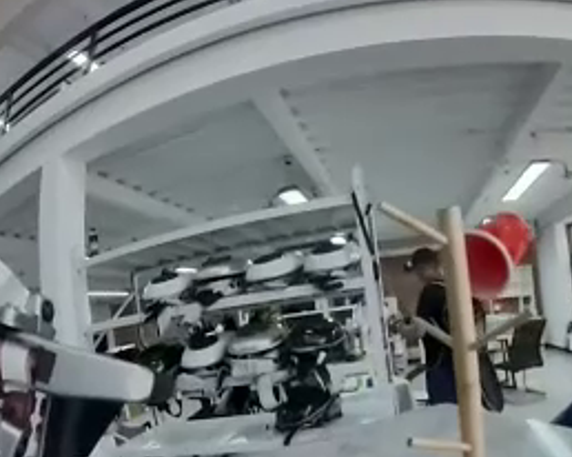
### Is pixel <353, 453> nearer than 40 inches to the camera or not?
Yes.

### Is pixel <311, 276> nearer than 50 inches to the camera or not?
No.

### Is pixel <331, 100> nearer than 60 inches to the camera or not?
No.

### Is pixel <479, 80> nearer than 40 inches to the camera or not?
No.

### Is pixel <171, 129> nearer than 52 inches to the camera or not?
No.

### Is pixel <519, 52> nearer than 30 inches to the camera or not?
No.

